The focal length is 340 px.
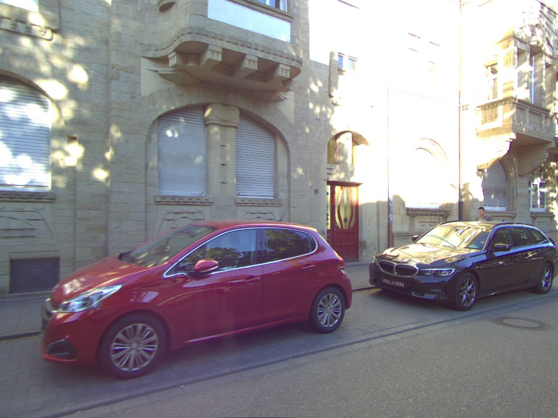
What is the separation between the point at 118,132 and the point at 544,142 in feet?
50.0

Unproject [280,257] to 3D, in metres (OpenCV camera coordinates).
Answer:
(0.02, 0.59, 4.30)

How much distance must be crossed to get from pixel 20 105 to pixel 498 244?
8.99m

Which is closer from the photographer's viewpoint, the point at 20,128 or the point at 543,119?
the point at 20,128

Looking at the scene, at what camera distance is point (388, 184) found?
10.8m

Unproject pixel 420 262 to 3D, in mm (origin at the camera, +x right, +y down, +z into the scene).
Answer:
(2501, 909, 6228)

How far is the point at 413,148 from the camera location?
39.3 ft

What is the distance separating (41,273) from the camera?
5.98 meters

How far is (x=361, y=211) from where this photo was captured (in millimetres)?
10554

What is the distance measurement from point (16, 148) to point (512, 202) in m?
16.7

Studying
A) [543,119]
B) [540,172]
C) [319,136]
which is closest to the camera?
[319,136]

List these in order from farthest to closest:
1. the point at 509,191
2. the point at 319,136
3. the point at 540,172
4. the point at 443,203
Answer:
the point at 540,172
the point at 509,191
the point at 443,203
the point at 319,136

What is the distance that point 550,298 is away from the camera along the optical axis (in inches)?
271

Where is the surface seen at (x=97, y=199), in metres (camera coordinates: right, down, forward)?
(-3.44, -0.18, 6.34)

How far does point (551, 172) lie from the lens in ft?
54.6

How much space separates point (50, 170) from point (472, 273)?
25.5 feet

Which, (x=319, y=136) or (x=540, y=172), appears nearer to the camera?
(x=319, y=136)

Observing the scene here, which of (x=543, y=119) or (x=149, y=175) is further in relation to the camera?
(x=543, y=119)

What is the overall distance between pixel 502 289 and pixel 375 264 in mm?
3056

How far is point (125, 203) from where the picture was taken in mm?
6338

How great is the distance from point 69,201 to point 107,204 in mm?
698

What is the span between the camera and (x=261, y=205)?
319 inches

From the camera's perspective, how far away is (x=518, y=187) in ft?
48.7
